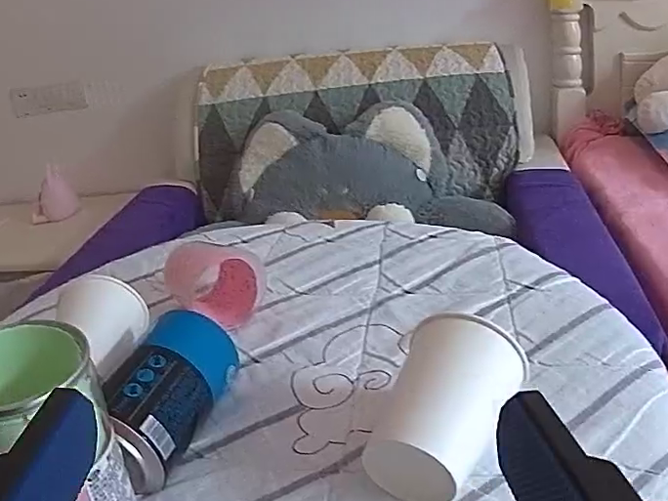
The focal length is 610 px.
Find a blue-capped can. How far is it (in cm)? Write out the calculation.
Pixel: (177, 375)
Edges: (119, 369), (200, 422)
Size in the image = √((200 − 119)² + (422 − 369)²) = 97 px
True size ≈ 5.6 cm
Depth = focal length × true size ÷ size in the image = 610 × 5.6 ÷ 97 = 35.2 cm
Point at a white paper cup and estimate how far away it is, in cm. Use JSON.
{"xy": [464, 366], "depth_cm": 29.6}
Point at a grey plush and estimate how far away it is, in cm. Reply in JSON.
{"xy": [389, 159], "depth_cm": 107.8}
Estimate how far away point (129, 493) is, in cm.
26.2
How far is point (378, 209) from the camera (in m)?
1.04
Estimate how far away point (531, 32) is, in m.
1.22
